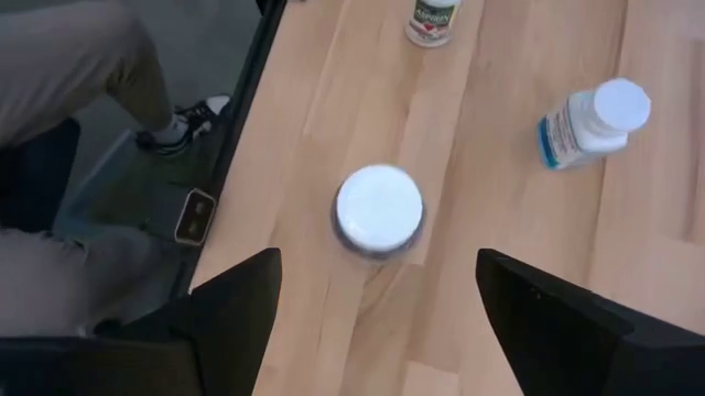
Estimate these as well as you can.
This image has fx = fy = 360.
Which direction, left or right, aligns the end effector with the blue-labelled bottle near (583,121)? Return JSON. -> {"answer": "right"}
Project the fingertip-to-upright white-capped bottle near (378,209) vector onto the approach axis: how long is it in m? Return JSON. -> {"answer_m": 0.093}
In the image, to point at the blue-labelled bottle near (583,121), up or down for the end effector? Return JSON. -> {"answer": "up"}
